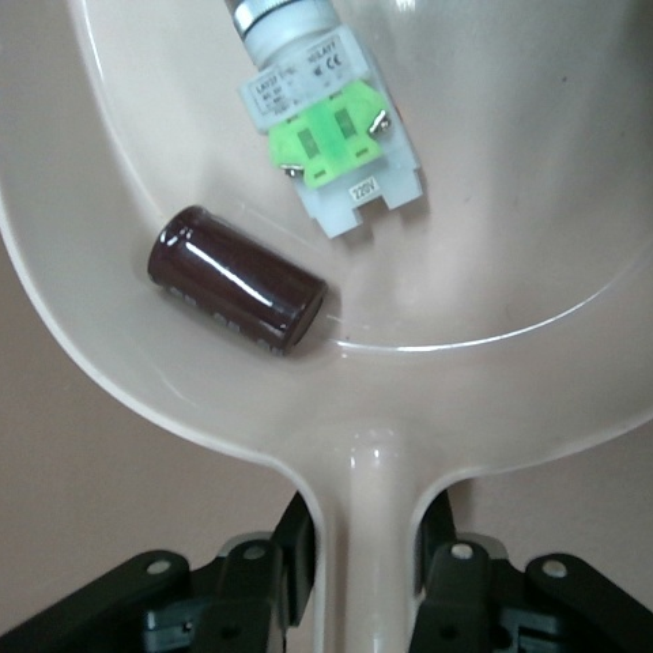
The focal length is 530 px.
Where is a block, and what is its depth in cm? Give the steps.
Position in the image: (237, 298)
Endpoints: (159, 234), (310, 323)
Apparent span = √((310 − 159)² + (323 − 234)²) = 175 px
Actual span ≈ 5.7 cm
Distance = focal length × actual span / apparent span = 530 × 5.7 / 175 = 17.3 cm
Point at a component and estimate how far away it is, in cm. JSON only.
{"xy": [327, 135], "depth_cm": 17.1}
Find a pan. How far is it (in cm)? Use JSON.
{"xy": [551, 245], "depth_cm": 18.9}
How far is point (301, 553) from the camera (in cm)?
12.9
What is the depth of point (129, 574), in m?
0.107
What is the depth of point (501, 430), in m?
0.161
